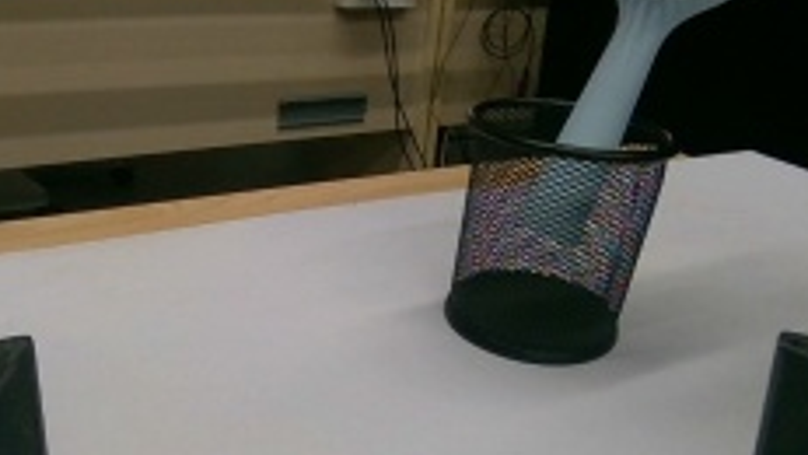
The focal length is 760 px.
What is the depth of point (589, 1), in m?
1.407
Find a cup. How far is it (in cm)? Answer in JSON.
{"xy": [557, 201], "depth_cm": 30.5}
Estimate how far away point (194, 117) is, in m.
1.501
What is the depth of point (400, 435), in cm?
28.8
